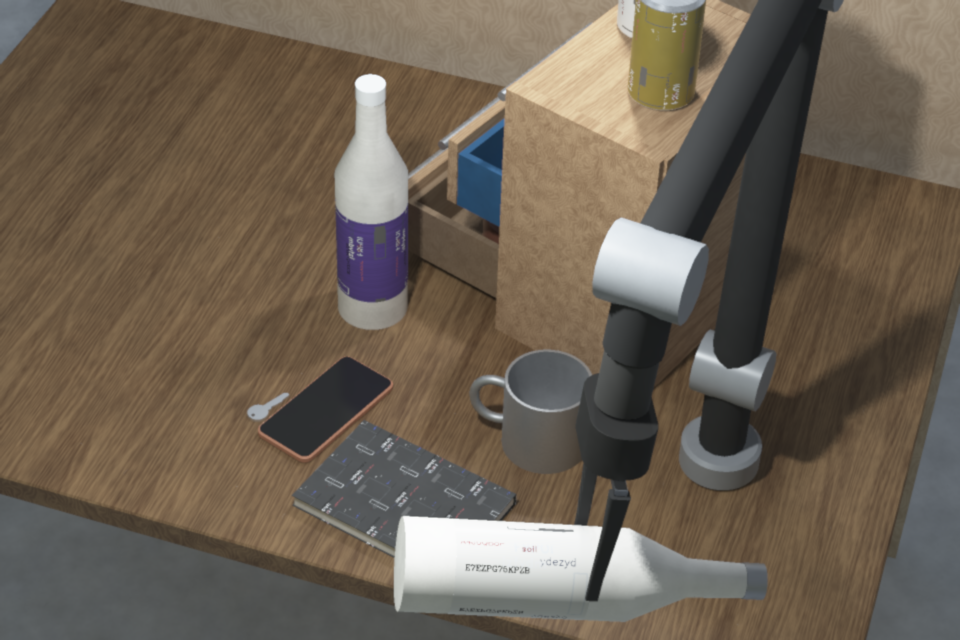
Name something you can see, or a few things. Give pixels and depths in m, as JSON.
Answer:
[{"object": "phone", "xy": [325, 409], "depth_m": 2.143}, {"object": "key", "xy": [263, 410], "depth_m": 2.146}]

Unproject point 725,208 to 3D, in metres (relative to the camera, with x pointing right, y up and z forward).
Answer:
(0.252, 0.114, 2.129)

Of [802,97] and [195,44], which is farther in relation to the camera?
[195,44]

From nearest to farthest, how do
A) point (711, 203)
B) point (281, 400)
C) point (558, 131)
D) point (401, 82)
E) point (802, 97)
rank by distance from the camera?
point (711, 203) < point (802, 97) < point (558, 131) < point (281, 400) < point (401, 82)

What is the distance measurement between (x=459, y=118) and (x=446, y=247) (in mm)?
300

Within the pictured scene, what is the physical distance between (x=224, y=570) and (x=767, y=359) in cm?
115.2

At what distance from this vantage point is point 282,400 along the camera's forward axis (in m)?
2.16

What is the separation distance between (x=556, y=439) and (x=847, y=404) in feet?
1.09

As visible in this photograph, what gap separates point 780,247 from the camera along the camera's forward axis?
6.294 ft

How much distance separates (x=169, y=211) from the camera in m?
2.38

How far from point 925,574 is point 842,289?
76.8 cm

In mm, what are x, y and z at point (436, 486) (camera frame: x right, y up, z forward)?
(-43, -165, 2059)

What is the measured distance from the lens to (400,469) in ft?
6.81

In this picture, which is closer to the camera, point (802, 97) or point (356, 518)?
point (802, 97)

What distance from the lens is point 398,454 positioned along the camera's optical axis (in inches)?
82.26

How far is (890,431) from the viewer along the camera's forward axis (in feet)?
7.07

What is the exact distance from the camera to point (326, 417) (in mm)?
2134

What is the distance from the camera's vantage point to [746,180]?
73.81 inches
